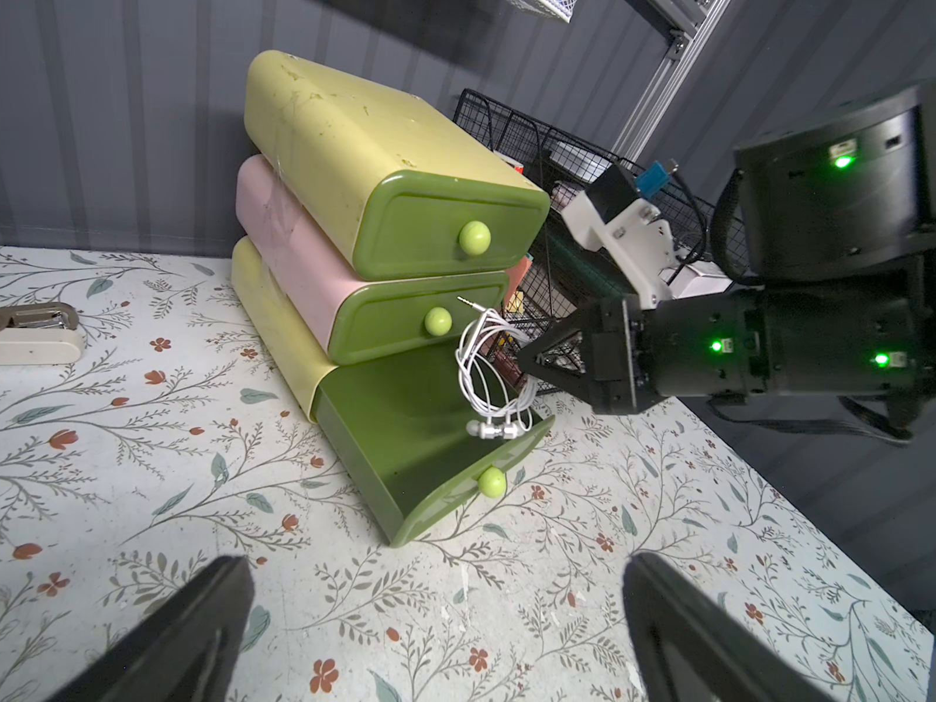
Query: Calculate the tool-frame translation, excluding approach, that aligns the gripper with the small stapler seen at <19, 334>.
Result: 0.307 m to the left, 0.035 m down
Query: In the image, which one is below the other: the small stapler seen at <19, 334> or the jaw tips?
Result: The jaw tips
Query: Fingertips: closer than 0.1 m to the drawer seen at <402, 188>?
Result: No
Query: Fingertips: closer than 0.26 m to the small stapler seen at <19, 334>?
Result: No
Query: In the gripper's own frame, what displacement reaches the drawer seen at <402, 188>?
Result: 0.017 m to the left, 0.062 m up, 0.190 m forward
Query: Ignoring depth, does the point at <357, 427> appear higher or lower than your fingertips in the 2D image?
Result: Higher
